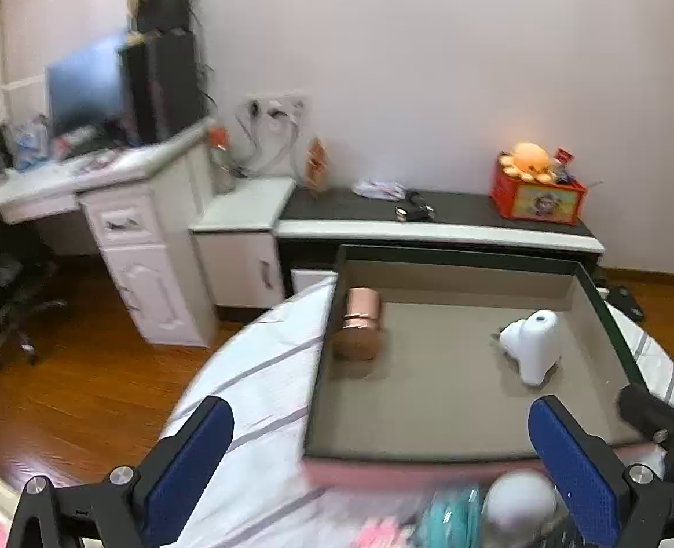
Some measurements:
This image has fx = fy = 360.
- Is the surface at x=485, y=251 or the surface at x=605, y=464 the nearer one?
- The surface at x=605, y=464, I think.
- the depth at the surface at x=573, y=78, in millimetres?
- About 1014 millimeters from the camera.
- I'd like the distance from the camera to the surface at x=305, y=91. [millimetres]
- Looks like 1217 millimeters.
